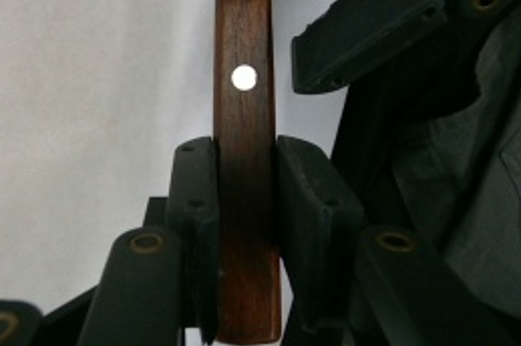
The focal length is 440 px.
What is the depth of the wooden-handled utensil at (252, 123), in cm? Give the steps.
True span ≈ 1.2 cm
Edges: (214, 124), (274, 123)
Apparent span = √((274 - 214)² + (124 - 123)²) = 60 px
Distance = focal length · true span / apparent span = 440 · 1.2 / 60 = 8.8 cm
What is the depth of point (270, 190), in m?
0.09
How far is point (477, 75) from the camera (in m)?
0.23
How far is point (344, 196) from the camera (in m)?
0.07
